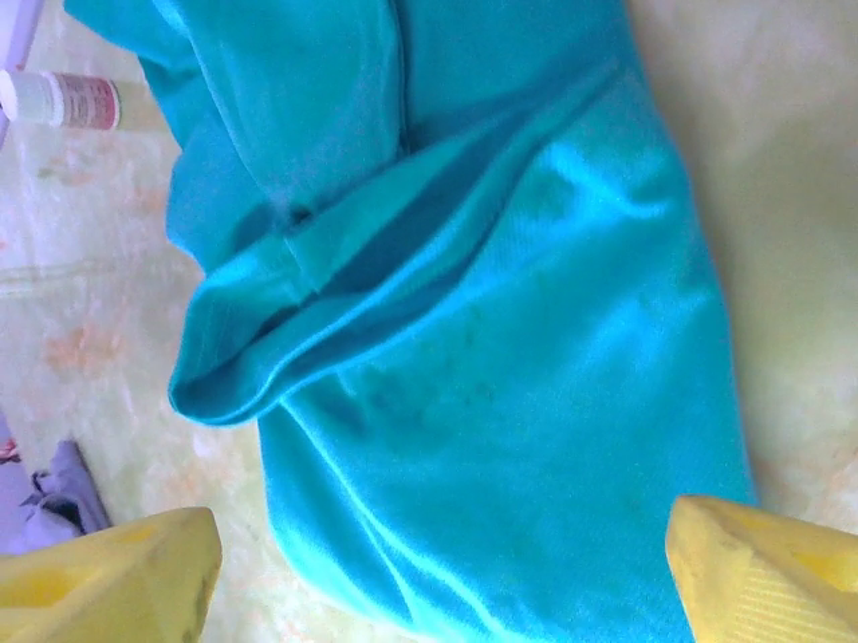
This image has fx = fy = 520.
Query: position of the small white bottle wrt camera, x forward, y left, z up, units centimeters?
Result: (28.4, 20.4, 12.4)
